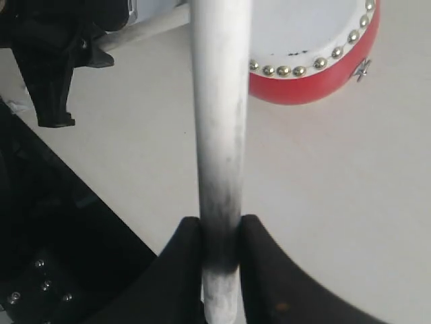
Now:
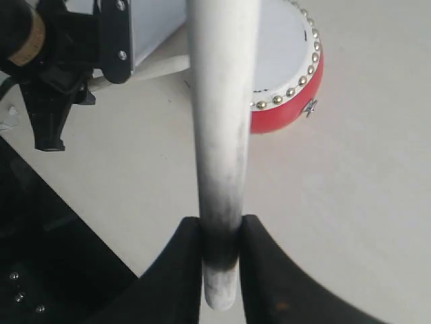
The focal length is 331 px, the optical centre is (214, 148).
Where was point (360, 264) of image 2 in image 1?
[422, 258]
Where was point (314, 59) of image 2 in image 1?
[368, 6]
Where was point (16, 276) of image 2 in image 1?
[42, 263]
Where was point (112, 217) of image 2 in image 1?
[136, 200]
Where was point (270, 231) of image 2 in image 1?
[311, 218]
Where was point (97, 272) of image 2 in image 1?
[124, 258]
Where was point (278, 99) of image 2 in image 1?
[321, 62]
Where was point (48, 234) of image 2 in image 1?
[73, 218]
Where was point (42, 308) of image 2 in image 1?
[69, 297]
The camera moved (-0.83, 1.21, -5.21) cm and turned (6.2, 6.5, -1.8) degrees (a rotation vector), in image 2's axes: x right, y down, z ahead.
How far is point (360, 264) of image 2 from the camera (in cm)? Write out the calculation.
Match in image 1: (422, 258)
Lens distortion: small
With the camera's turn undone = (422, 258) rotated by (-6.2, -6.5, 1.8) degrees = (376, 297)
Shift in y = 297 - 264 = 33 px
Pixels from centre = 297 - 148 = 149 px
Depth = (focal length · move down - pixels from centre · move ahead) / shift = (331 · 1.21 - 149 · (-5.21)) / 33 = (400.51 - (-776.29)) / 33 = 1176.8 / 33 = 35.7 cm
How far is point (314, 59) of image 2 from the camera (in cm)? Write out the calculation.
Match in image 1: (368, 6)
Lens distortion: small
With the camera's turn undone = (368, 6) rotated by (-6.2, -6.5, 1.8) degrees = (323, 56)
Shift in x = 323 - 314 = 9 px, too small to triangulate
Depth ≈ 31.1 cm
